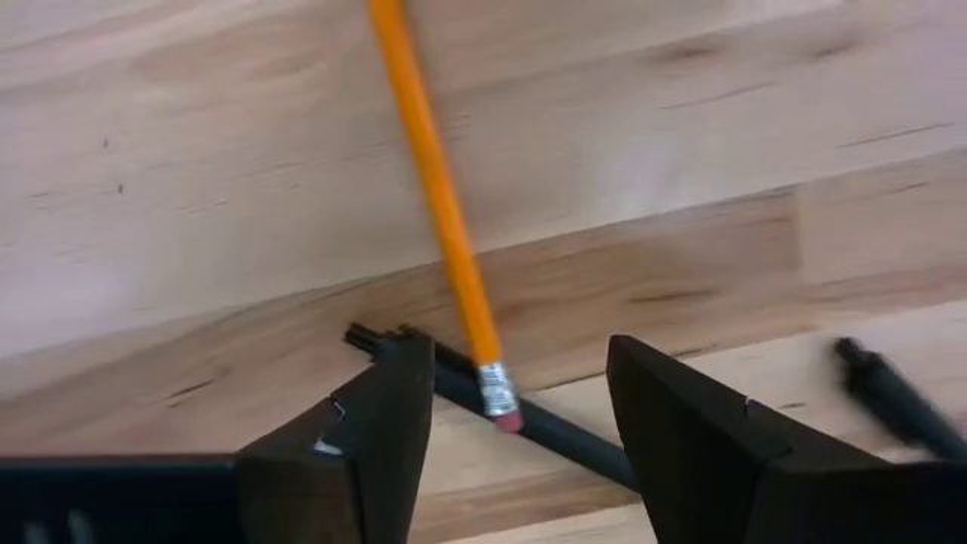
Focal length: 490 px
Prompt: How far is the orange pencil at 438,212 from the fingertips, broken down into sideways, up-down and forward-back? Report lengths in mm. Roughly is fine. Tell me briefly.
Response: Shift 23 mm to the left, 27 mm up and 33 mm forward.

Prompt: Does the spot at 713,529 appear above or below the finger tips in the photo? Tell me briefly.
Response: The spot at 713,529 appears below the finger tips in the photo.

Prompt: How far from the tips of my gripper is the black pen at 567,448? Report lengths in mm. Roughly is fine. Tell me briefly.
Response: Around 48 mm, I'd say.

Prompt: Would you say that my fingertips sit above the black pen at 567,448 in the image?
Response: Yes.

